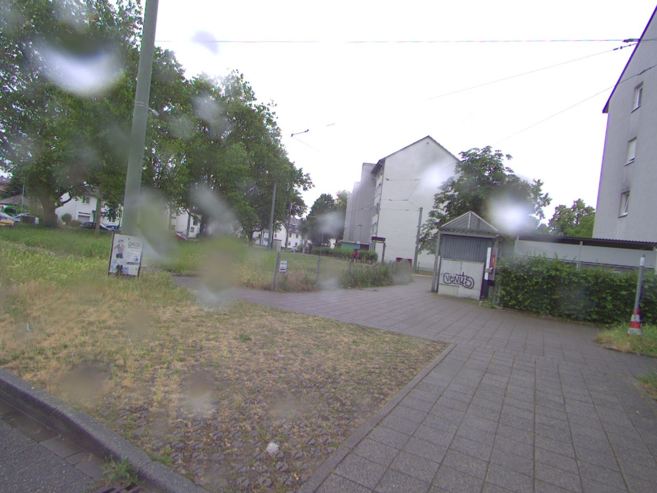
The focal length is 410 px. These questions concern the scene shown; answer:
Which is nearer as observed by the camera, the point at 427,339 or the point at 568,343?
the point at 427,339

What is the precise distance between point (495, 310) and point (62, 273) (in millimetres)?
11475

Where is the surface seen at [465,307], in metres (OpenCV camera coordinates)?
(4.12, 1.76, 12.45)

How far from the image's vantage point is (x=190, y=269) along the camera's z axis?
49.8 feet

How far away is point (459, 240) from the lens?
1634cm

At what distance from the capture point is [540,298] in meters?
12.4

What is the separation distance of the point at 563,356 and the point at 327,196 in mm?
70379

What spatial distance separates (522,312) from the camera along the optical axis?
41.2 feet

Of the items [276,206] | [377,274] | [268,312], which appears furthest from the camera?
[276,206]

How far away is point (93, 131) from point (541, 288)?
21.5 m

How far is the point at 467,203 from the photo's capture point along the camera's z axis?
149ft

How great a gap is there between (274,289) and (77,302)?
588 cm

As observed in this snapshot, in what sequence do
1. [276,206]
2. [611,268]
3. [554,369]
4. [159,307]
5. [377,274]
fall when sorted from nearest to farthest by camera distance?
[554,369]
[159,307]
[611,268]
[377,274]
[276,206]

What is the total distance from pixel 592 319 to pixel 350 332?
27.4 ft

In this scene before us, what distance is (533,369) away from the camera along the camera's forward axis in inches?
242

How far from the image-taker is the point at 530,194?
66749 mm

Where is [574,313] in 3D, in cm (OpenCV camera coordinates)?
(699, 184, 1198)

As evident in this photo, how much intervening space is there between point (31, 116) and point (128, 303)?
2855cm

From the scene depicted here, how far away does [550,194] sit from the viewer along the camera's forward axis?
2698 inches

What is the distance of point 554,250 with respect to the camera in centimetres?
1332

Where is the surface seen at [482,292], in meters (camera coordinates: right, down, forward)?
(5.82, 1.71, 15.80)

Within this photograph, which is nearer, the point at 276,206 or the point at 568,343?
the point at 568,343

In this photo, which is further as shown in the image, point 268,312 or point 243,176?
point 243,176
